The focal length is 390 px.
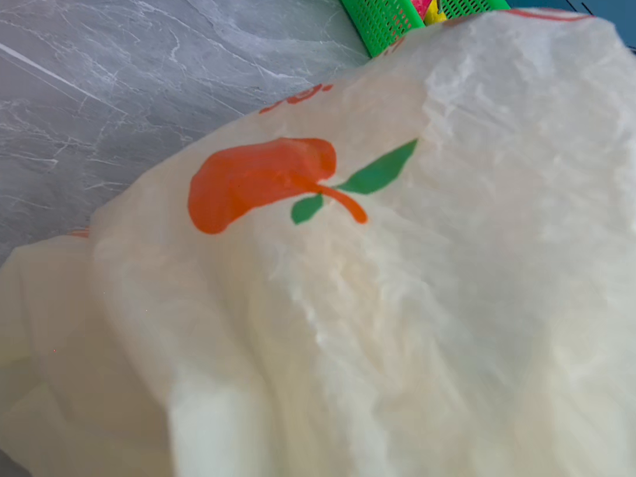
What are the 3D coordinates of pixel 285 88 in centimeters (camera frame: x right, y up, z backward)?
(-3.7, 15.7, -42.6)

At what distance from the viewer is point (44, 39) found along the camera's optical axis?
0.30m

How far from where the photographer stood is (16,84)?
279 millimetres

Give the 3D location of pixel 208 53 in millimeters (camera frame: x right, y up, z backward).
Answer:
(-114, 180, -390)

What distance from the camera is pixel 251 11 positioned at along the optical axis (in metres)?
0.45

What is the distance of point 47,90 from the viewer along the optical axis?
0.29 meters

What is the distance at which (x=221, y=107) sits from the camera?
369 millimetres

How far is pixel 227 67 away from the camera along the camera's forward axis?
39.5cm

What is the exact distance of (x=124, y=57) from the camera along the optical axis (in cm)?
33.7

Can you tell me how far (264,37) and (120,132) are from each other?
22.0 centimetres

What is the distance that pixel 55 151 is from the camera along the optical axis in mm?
274

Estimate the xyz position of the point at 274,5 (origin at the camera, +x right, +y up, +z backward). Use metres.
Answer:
(-0.057, 0.279, -0.483)

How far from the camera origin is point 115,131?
0.30m

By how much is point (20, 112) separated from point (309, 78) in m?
0.29
